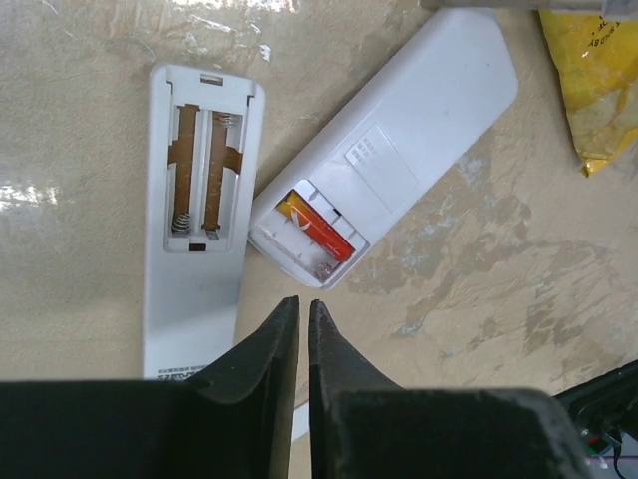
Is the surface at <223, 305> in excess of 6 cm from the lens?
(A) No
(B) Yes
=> B
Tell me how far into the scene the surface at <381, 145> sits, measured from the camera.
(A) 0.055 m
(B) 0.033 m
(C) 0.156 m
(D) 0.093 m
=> C
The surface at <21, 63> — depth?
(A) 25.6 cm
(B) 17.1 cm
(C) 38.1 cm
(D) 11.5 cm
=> D
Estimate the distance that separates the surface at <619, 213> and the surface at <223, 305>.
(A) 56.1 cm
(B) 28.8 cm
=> B
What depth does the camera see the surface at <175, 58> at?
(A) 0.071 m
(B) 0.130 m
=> B
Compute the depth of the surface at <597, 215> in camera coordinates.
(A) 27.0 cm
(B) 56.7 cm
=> A
